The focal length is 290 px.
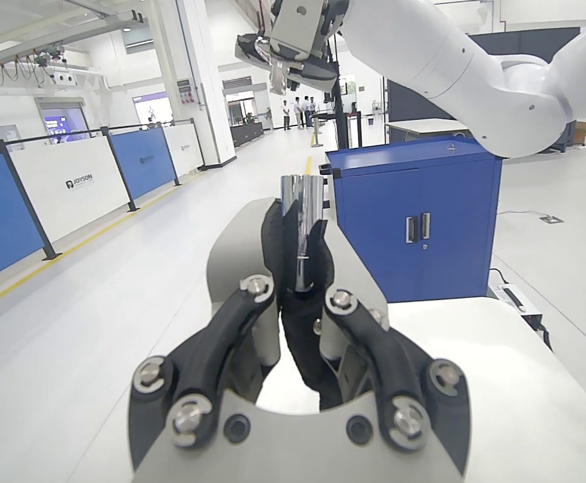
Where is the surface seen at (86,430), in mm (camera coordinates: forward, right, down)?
(1128, -822, 752)

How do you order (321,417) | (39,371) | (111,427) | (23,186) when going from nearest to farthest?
1. (321,417)
2. (111,427)
3. (39,371)
4. (23,186)

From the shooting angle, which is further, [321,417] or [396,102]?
[396,102]

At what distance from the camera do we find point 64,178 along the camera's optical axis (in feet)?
9.991

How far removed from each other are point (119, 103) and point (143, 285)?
18.337ft

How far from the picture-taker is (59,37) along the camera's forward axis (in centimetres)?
473.4

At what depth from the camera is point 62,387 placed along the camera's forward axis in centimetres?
134.6

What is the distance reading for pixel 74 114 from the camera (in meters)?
5.466

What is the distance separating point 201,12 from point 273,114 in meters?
2.856

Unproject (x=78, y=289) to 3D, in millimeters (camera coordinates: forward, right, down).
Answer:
(2221, -1658, 374)

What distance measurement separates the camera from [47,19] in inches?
178.82

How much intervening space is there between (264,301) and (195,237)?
2.920 metres

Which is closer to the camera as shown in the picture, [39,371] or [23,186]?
[39,371]

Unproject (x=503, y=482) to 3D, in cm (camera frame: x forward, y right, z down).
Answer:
(30.9, 24.1, 27.8)

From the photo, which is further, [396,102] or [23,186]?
[396,102]

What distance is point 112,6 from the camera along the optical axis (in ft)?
15.029

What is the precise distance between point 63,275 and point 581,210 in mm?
4313

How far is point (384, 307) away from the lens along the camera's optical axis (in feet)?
0.303

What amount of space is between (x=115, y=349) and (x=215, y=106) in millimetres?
5179

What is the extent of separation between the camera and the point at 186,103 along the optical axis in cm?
528.3

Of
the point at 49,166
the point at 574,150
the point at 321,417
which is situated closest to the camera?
the point at 321,417

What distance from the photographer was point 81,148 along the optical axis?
3.284 m

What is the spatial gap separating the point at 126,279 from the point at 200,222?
1.083m
